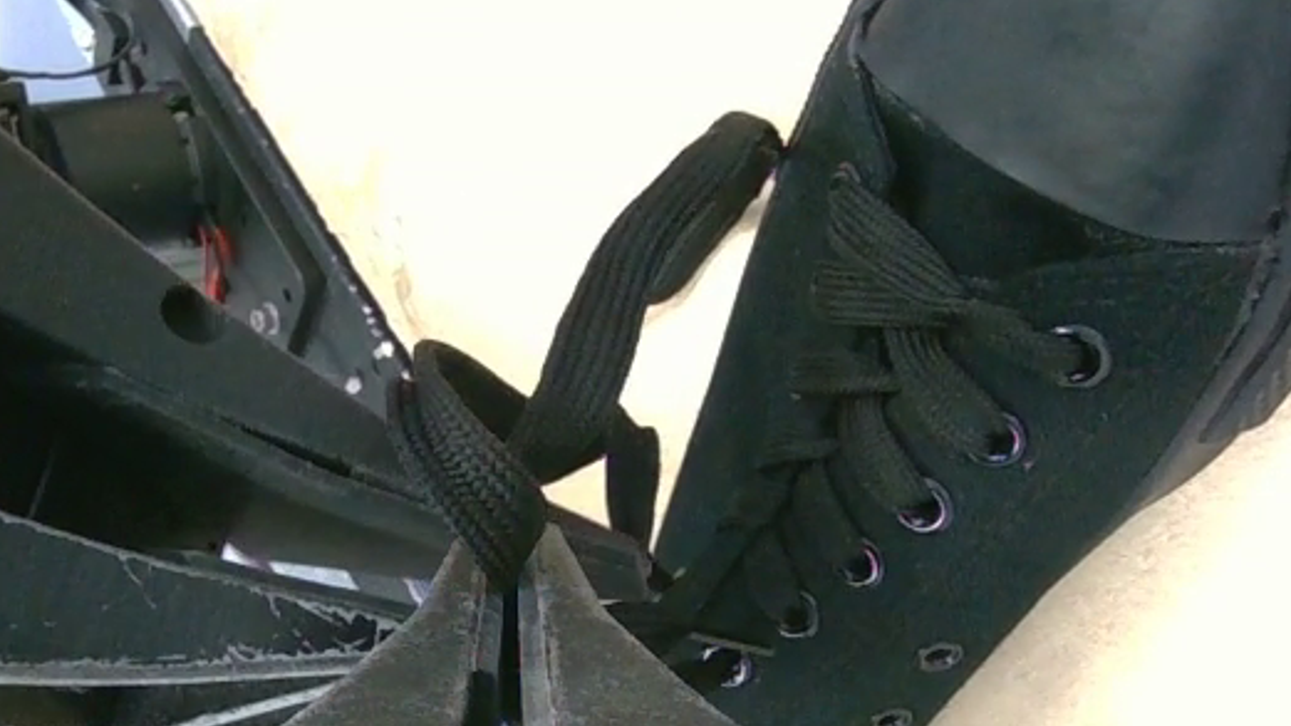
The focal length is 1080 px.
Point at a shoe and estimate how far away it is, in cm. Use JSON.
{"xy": [1096, 164], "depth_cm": 14.1}
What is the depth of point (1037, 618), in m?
0.21
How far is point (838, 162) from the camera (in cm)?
17.7
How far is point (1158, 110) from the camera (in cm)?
13.4
